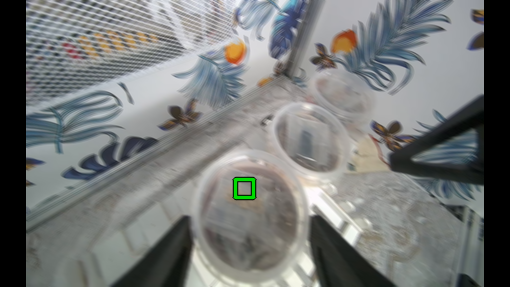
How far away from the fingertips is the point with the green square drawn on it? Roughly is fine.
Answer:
2 cm
